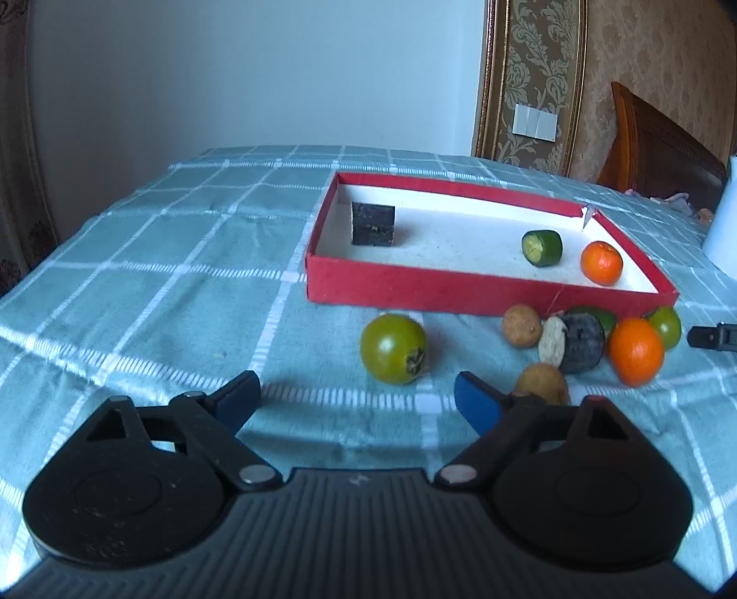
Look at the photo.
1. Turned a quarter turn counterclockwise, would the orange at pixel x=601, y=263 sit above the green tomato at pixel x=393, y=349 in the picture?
yes
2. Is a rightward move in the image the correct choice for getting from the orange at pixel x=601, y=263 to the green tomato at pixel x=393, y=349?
no
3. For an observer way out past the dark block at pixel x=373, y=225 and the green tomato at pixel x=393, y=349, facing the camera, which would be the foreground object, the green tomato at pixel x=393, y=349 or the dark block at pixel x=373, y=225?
the dark block
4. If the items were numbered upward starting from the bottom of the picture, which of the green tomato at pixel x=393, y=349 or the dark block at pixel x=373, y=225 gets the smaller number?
the green tomato
